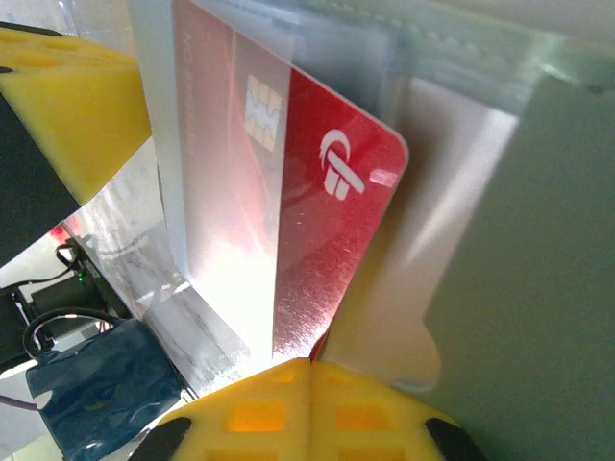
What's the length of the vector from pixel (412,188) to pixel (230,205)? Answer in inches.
1.8 inches

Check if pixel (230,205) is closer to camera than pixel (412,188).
no

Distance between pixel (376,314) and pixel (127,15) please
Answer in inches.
4.5 inches

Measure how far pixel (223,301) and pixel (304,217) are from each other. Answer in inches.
2.3 inches

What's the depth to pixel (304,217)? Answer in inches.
2.7 inches

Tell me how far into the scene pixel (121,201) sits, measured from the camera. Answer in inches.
8.3 inches

